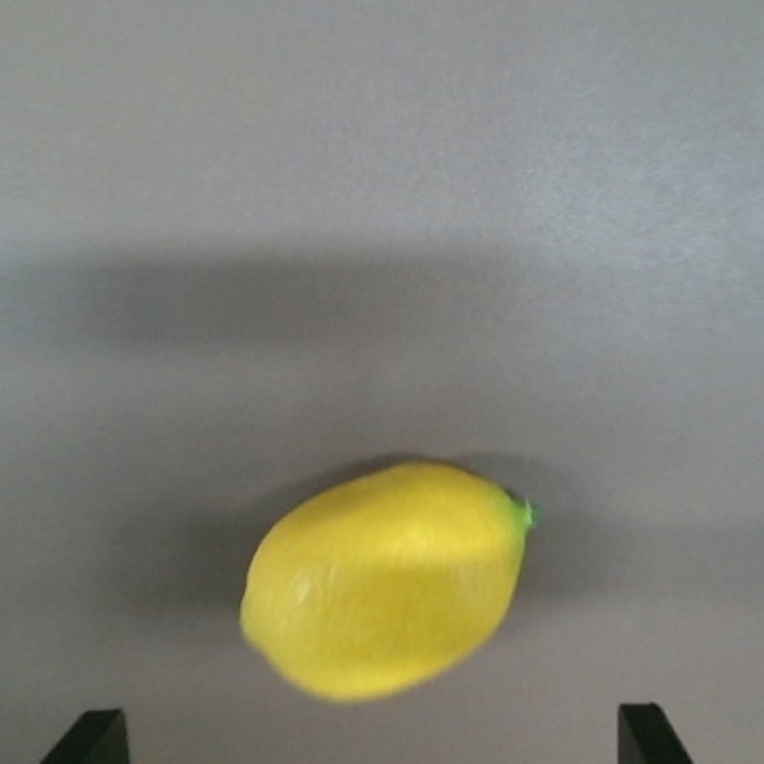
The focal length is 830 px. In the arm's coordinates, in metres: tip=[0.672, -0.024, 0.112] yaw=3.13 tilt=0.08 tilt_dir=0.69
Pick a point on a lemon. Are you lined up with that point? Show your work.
Lemon: at (385, 578)
Going straight down, the gripper lands at: (404, 584)
Error right in the picture ≈ -0.005 m
Error up in the picture ≈ 0.002 m
Picture right, in the arm's axes = (cos(yaw), sin(yaw)) = (cos(3.13), sin(3.13)) = (-1.000, 0.012)
Picture up, in the arm's axes = (-sin(yaw), cos(yaw)) = (-0.012, -1.000)
Move = error right × picture right + error up × picture up = -0.005 × (-1.000, 0.012) + 0.002 × (-0.012, -1.000) = (0.005, -0.002) m
Target = tip + move = (0.672, -0.024) + (0.005, -0.002) = (0.677, -0.026) m
Length of the move = √(0.005² + (-0.002)²) = 0.005 m
Lined up (within 0.02 m)? 0.005 < 0.02, so yes
